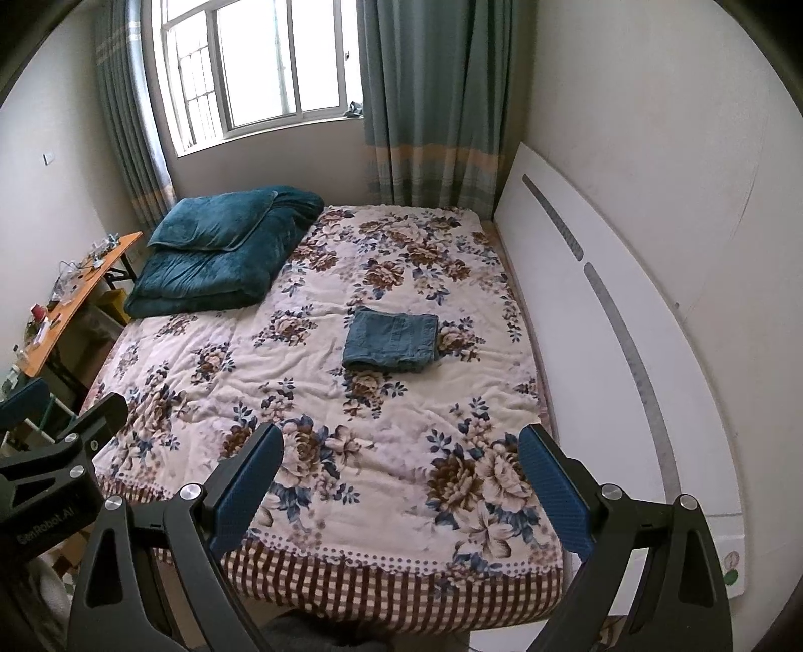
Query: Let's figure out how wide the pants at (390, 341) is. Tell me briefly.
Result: Around 0.285 metres, I'd say.
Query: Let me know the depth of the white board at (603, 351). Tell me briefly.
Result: The camera is 0.664 metres from the white board at (603, 351).
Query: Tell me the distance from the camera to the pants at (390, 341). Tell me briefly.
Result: Close to 0.955 metres.
